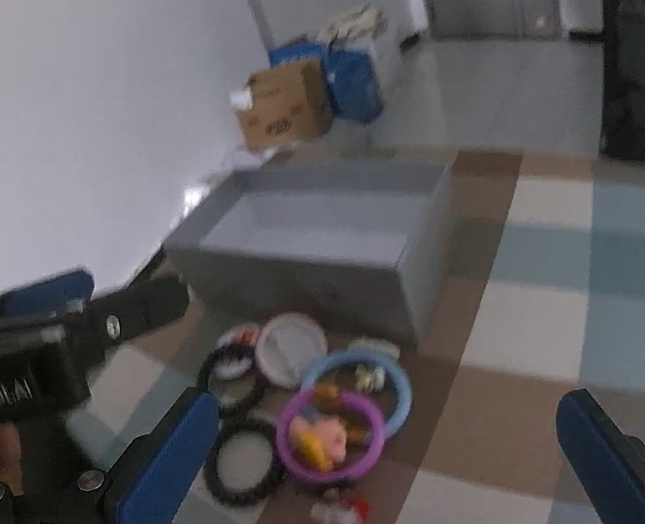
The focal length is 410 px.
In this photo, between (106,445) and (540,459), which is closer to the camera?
(540,459)

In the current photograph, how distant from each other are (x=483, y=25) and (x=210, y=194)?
2.46m

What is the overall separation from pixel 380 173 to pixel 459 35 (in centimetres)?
248.6

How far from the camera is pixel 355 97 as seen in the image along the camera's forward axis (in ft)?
4.53

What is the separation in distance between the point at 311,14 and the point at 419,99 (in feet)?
1.98

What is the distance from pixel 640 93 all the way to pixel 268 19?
137.0 centimetres

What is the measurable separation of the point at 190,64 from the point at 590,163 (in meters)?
1.18

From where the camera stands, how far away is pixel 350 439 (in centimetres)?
18.5

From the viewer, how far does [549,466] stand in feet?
0.47

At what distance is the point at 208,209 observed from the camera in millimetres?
310

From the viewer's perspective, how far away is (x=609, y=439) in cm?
6.5

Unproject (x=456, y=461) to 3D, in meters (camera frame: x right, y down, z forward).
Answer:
(0.058, 0.092, 0.163)

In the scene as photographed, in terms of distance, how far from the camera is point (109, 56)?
90.5 centimetres

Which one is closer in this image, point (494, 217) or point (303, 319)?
point (303, 319)

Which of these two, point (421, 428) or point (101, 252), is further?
point (101, 252)

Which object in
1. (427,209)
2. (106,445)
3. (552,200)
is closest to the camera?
(427,209)

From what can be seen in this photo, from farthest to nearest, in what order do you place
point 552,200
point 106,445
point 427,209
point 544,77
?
point 544,77
point 552,200
point 106,445
point 427,209

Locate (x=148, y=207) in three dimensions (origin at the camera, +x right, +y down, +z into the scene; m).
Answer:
(-0.517, -0.161, 1.120)

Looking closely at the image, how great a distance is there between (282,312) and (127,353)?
5.76 inches

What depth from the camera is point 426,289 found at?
21.9cm

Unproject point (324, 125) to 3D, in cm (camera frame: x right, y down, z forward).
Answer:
(-0.2, -42.8, 123.4)

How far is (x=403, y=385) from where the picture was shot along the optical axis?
0.20 metres

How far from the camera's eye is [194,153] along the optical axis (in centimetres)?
121.0
